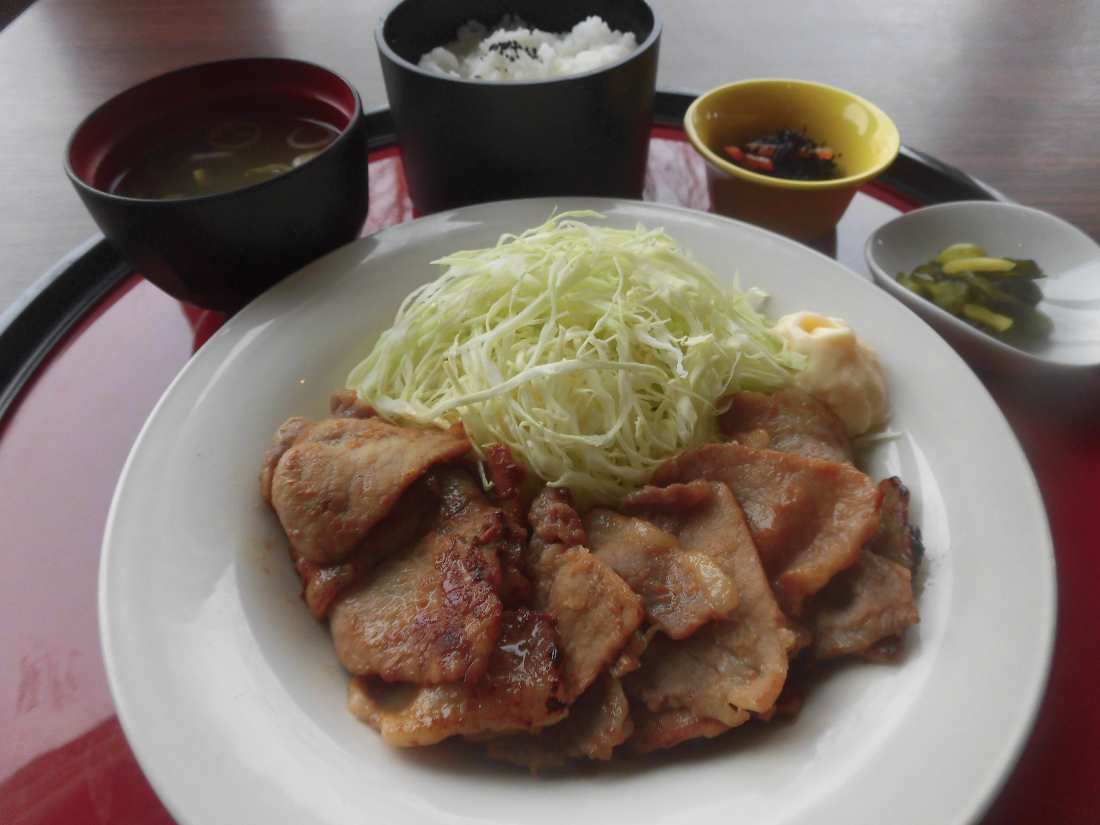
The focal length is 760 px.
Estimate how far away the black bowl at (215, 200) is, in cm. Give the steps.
Edge pixels: (65, 170), (368, 170)
Actual size ≈ 12.6 cm
Apparent size = 368 - 65 = 303 px
Depth = focal length × actual size / apparent size = 760 × 12.6 / 303 = 31.6 cm
